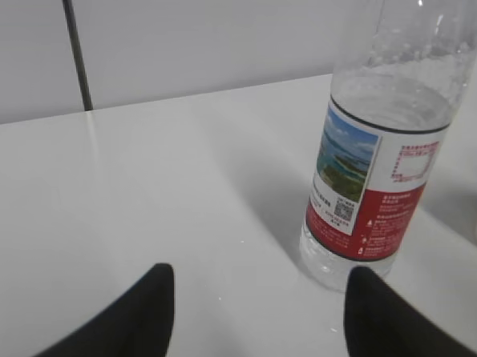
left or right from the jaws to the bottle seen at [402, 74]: right
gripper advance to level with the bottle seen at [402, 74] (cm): 7.7
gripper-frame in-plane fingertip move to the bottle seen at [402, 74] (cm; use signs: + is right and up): (6.1, 5.4)
